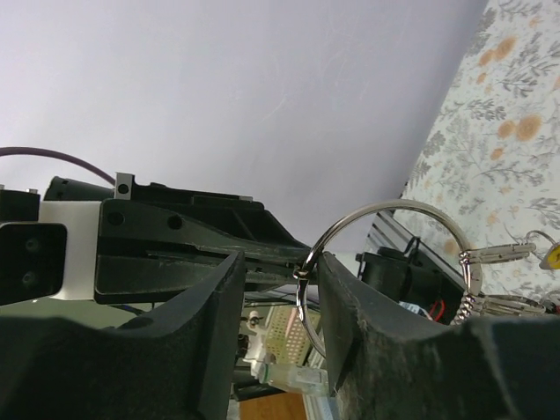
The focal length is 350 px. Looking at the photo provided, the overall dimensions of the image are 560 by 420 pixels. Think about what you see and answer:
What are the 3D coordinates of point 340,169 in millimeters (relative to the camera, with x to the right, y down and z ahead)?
(141, -95, 810)

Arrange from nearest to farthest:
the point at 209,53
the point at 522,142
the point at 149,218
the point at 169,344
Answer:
the point at 169,344 → the point at 149,218 → the point at 522,142 → the point at 209,53

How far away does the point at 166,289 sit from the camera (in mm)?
186

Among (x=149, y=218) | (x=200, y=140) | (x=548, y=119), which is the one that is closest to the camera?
(x=149, y=218)

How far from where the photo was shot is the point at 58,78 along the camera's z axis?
2.259 feet

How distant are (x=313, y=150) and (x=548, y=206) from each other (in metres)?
0.468

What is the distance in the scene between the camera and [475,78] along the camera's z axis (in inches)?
24.65

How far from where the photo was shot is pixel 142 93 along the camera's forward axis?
716mm

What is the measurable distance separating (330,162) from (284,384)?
54.2 cm

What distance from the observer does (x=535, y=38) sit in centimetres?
51.6

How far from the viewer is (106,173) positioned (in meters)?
0.765

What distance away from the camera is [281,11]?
690mm

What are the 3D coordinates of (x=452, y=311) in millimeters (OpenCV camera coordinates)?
(262, 154, 516)

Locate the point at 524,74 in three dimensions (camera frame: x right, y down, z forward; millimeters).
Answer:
(372, -206, 518)

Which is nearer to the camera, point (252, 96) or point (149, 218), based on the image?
point (149, 218)

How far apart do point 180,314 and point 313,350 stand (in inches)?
40.19

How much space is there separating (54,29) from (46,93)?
0.123 meters

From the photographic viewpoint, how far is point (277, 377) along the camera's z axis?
81.7 centimetres

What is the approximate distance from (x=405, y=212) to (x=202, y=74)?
1.693ft

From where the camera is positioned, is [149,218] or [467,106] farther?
[467,106]

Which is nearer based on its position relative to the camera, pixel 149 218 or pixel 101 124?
pixel 149 218

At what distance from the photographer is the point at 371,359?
60mm

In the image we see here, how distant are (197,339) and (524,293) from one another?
481 millimetres
